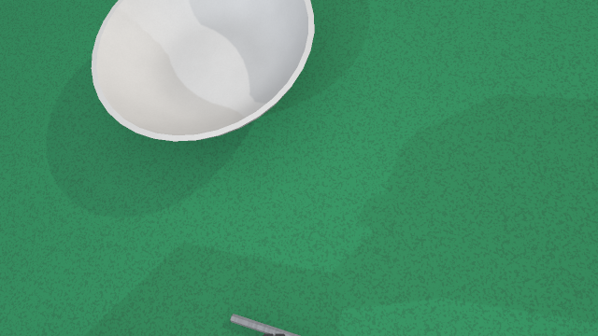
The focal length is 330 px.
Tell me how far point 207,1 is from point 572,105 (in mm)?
212

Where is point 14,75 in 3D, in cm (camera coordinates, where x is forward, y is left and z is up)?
(22.2, 19.2, 6.2)

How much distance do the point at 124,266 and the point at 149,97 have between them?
0.307 feet

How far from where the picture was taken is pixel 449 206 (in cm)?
15.6

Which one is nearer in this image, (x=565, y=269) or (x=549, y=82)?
(x=565, y=269)

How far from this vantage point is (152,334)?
6.12 inches

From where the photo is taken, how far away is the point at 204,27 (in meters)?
0.21

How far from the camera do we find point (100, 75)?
17.7 cm

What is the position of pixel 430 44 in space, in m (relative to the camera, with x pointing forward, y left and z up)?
(0.186, -0.075, 0.070)

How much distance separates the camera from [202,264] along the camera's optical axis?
16.3 cm

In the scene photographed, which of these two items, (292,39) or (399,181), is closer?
(399,181)

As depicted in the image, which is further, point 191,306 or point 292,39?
point 292,39

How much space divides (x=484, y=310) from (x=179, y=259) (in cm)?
14.2

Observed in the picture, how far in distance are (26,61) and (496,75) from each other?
0.973 ft

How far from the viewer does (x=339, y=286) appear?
0.15 meters

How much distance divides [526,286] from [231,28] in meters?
0.21

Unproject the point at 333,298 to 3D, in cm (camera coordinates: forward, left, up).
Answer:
(15.0, -1.6, -6.0)

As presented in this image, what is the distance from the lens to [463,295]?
0.470 feet

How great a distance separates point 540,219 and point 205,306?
16.0 cm

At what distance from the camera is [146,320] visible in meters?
0.16

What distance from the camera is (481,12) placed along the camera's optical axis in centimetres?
18.9
